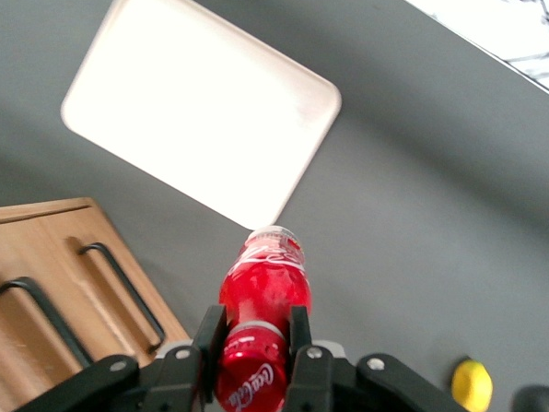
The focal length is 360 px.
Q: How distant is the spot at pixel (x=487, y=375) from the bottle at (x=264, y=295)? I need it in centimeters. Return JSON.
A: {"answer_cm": 61.3}
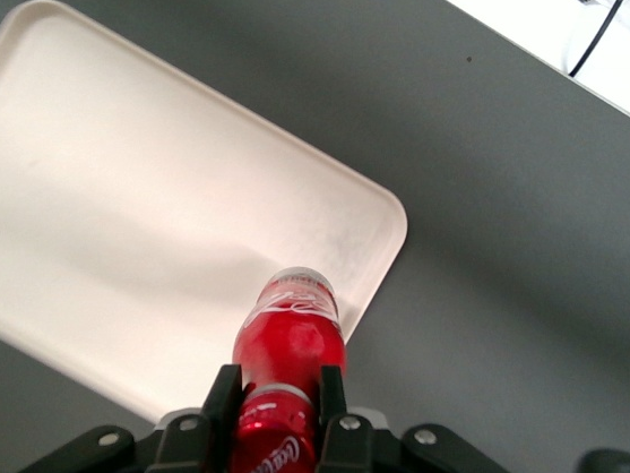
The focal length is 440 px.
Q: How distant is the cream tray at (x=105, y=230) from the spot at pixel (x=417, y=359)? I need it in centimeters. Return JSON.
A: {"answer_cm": 29.5}
